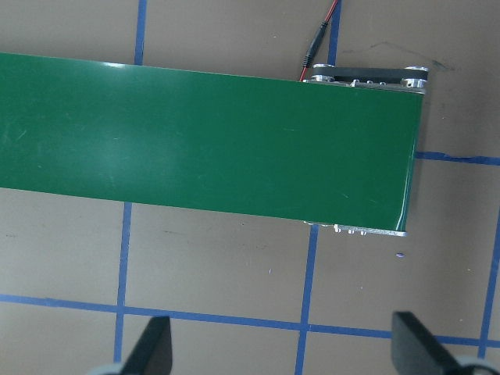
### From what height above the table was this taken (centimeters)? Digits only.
46.3

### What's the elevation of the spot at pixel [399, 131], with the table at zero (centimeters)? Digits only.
6.8

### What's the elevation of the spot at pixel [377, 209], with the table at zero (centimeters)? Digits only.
7.0

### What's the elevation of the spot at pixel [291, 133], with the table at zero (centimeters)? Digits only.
6.8

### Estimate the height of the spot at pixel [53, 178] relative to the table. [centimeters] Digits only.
6.9

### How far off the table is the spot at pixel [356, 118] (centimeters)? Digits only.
6.8

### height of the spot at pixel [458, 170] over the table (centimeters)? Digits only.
0.0

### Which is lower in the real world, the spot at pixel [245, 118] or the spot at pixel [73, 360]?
spot at pixel [73, 360]

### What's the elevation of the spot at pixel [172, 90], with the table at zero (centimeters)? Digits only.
6.8

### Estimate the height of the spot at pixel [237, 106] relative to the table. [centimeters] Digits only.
6.8

